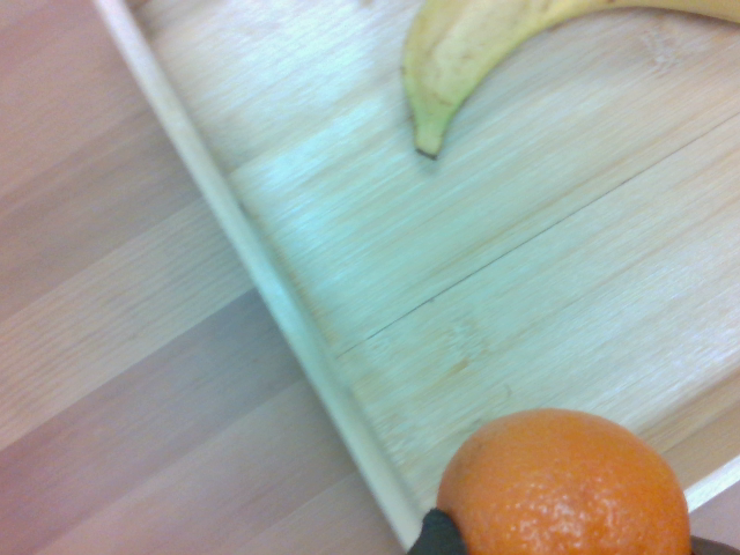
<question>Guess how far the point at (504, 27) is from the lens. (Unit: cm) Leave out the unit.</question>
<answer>26.0</answer>
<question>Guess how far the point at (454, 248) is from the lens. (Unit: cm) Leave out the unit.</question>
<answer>27.9</answer>
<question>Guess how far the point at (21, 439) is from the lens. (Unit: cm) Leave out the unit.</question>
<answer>27.7</answer>
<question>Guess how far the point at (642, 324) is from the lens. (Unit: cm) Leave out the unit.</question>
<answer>27.6</answer>
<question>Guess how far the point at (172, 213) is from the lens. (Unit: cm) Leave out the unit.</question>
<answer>28.2</answer>
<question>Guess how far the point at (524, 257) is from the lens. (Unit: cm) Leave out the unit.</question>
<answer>27.7</answer>
